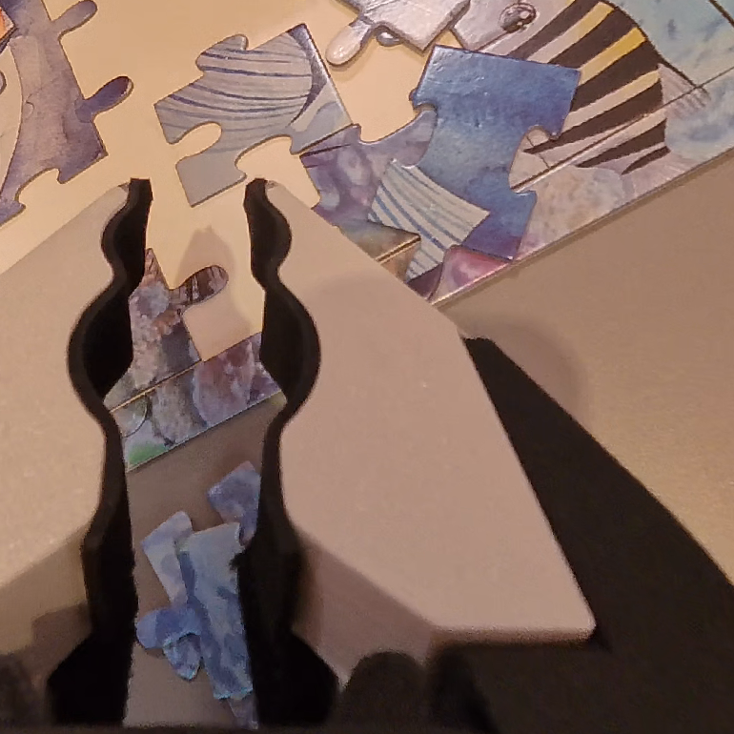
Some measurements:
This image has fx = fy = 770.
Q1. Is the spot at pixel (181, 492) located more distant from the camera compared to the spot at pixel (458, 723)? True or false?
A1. true

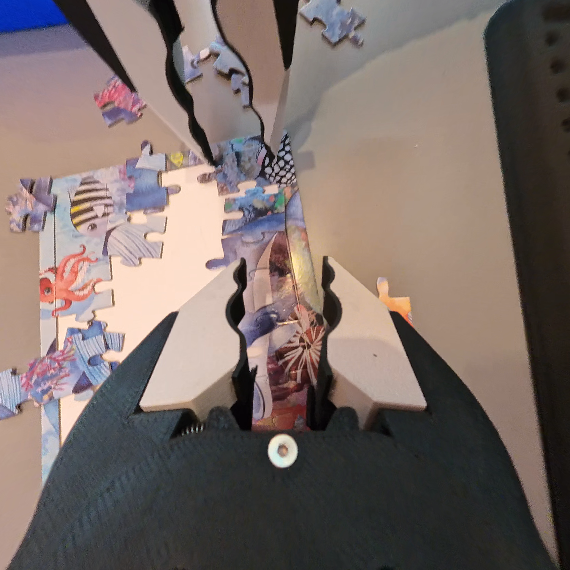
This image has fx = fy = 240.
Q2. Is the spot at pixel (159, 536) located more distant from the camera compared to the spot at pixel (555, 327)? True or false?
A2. false

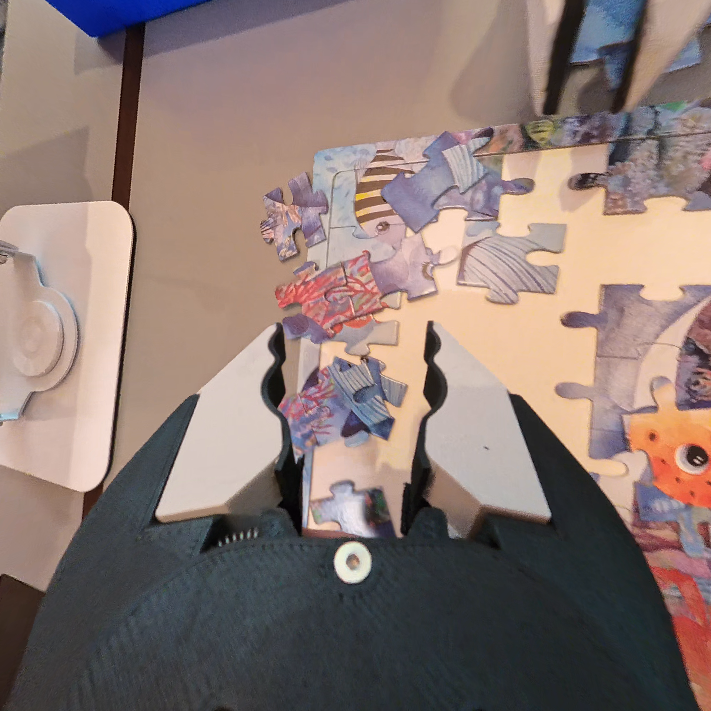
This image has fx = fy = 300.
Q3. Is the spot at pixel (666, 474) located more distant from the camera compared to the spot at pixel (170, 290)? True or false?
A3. false

